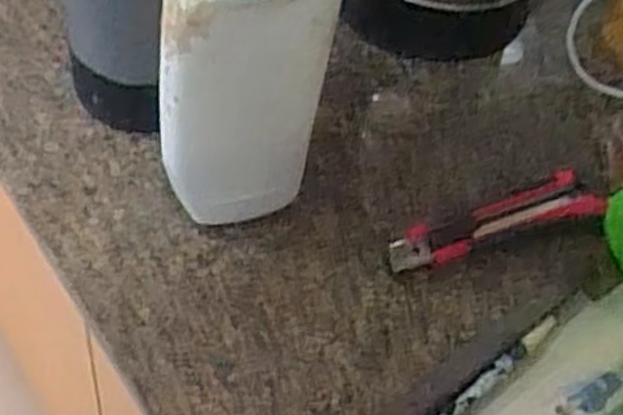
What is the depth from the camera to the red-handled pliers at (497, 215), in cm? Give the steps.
Edges: (388, 263), (605, 197)
Actual size parallel to the image plane ≈ 14.4 cm
Size in the image = sqrt((605 - 388)^2 + (263 - 197)^2) = 227 px
Focal length ≈ 820 px
Depth = focal length * actual size / size in the image = 820 * 14.4 / 227 = 52.0 cm
